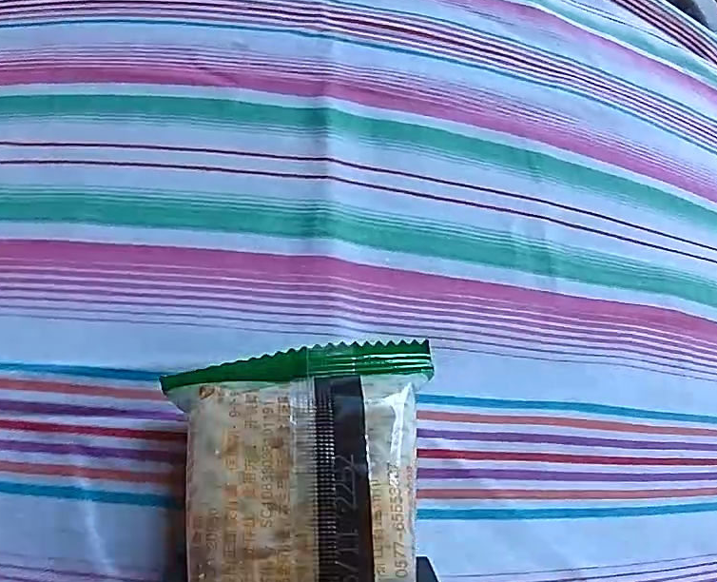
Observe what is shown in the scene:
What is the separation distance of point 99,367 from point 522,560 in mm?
119

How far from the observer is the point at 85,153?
16.7 centimetres

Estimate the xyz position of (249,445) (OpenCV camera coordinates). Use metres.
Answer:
(-0.021, 0.029, 0.107)

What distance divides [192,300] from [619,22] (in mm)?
320

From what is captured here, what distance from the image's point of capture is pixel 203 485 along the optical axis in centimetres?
10.3

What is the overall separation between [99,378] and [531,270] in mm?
134

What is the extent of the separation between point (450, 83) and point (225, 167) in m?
0.103

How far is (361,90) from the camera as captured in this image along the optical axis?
0.689ft

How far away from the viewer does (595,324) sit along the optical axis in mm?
182

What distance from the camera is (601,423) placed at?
6.43 inches

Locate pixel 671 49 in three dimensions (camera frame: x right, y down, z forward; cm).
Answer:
(20.3, -16.7, 32.1)

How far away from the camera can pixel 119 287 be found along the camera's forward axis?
0.480 feet

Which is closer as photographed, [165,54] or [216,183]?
[216,183]

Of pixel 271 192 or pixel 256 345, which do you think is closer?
pixel 256 345

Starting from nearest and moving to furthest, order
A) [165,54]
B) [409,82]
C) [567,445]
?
1. [567,445]
2. [165,54]
3. [409,82]

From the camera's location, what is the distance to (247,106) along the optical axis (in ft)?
0.632

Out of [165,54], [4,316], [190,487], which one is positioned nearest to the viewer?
[190,487]

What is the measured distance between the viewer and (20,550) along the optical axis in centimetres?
10.6

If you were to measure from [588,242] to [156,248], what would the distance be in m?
0.145

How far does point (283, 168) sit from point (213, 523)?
116 millimetres

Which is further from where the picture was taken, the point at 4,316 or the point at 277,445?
the point at 4,316

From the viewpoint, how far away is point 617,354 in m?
0.178

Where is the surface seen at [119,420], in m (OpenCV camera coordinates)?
(-0.057, 0.030, 0.128)
